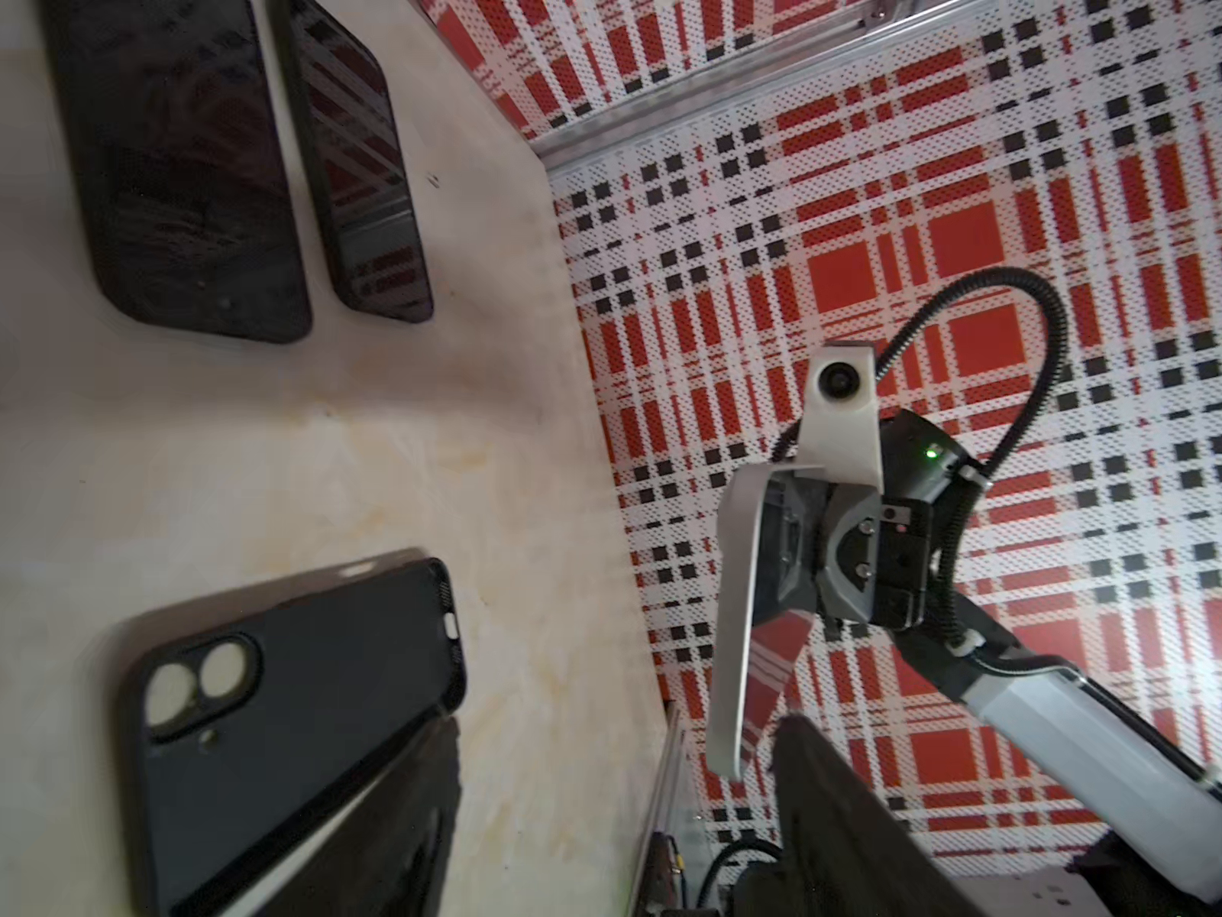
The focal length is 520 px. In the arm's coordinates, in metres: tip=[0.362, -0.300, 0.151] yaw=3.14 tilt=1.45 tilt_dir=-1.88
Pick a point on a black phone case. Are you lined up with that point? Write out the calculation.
Black phone case: pixel (356, 676)
Where the gripper would land if lowered straight down: (92, 828)
Gap right in the image ≈ 0.065 m
Gap up in the image ≈ 0.061 m
Image right, in the arm's axes = (cos(yaw), sin(yaw)) = (cos(3.14), sin(3.14)) = (-1.000, 0.002)
Image up, in the arm's axes = (-sin(yaw), cos(yaw)) = (-0.002, -1.000)
Move = gap right × image right + gap up × image up = 0.065 × (-1.000, 0.002) + 0.061 × (-0.002, -1.000) = (-0.065, -0.061) m
Target = tip + move = (0.362, -0.300) + (-0.065, -0.061) = (0.297, -0.361) m
Distance to move = √((-0.065)² + (-0.061)²) = 0.089 m
Lined up (within 0.02 m)? 0.089 ≥ 0.02, so no
